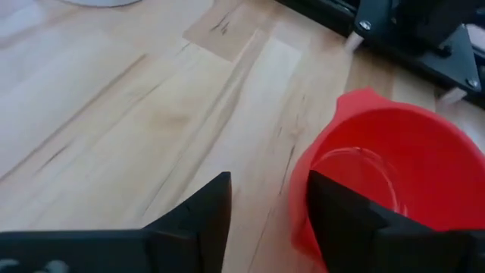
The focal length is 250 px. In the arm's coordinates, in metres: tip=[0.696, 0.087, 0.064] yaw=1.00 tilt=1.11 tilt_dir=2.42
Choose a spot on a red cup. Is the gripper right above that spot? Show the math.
Red cup: pixel (379, 174)
Going straight down, the gripper lands at: (250, 208)
Gap right in the image ≈ 0.076 m
Gap up in the image ≈ 0.023 m
Image right, in the arm's axes = (cos(yaw), sin(yaw)) = (cos(1.00), sin(1.00)) = (0.540, 0.841)
Image up, in the arm's axes = (-sin(yaw), cos(yaw)) = (-0.841, 0.540)
Move = gap right * image right + gap up * image up = 0.076 * (0.540, 0.841) + 0.023 * (-0.841, 0.540) = (0.022, 0.076) m
New position = tip + move = (0.696, 0.087) + (0.022, 0.076) = (0.718, 0.163) m
Distance to move = sqrt(0.022^2 + 0.076^2) = 0.079 m
Lined up (within 0.02 m)? 0.079 >= 0.02, so no
